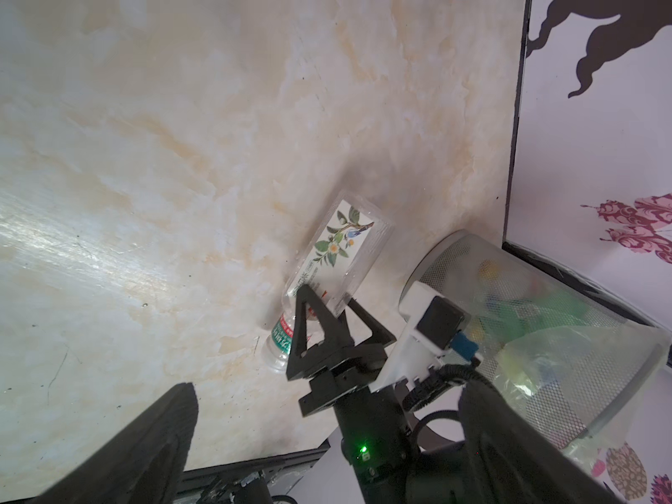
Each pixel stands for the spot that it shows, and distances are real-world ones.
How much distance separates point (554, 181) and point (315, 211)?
0.513m

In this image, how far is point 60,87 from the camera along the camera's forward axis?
0.446 feet

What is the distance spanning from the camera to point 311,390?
0.240 m

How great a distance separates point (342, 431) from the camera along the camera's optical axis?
241 millimetres

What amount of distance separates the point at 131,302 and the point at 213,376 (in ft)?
0.519

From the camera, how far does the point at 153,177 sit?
0.606 feet

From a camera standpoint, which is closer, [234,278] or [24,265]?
[24,265]

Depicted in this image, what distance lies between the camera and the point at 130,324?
23.5 centimetres

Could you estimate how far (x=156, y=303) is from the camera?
23.9 cm

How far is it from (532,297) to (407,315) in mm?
305

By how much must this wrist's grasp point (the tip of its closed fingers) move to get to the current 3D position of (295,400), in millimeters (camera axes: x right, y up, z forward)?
(-71, -205, 424)

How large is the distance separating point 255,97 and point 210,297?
17.5 cm

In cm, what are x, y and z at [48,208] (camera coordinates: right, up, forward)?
(-17.2, 2.4, 16.0)

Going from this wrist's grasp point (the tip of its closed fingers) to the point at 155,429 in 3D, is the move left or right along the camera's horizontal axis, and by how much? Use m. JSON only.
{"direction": "left", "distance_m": 0.043}

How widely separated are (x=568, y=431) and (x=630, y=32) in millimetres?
417

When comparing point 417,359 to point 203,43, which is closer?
point 203,43

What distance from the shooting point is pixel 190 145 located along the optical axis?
0.187 meters

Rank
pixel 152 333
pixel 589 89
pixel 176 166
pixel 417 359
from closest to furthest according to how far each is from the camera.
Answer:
pixel 176 166
pixel 417 359
pixel 152 333
pixel 589 89

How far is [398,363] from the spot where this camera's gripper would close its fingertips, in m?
0.152

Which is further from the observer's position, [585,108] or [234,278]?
[585,108]

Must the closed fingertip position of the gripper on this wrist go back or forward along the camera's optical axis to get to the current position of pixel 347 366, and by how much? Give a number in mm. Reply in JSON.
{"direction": "forward", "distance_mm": 140}

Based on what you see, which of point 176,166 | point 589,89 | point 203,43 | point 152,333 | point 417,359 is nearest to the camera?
point 203,43

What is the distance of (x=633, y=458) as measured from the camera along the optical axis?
0.596 m

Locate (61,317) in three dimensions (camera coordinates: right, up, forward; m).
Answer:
(-0.200, -0.045, 0.199)

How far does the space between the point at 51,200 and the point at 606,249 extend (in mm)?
835

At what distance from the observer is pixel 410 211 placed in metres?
0.398

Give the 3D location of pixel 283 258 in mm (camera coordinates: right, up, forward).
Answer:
(-56, -6, 301)
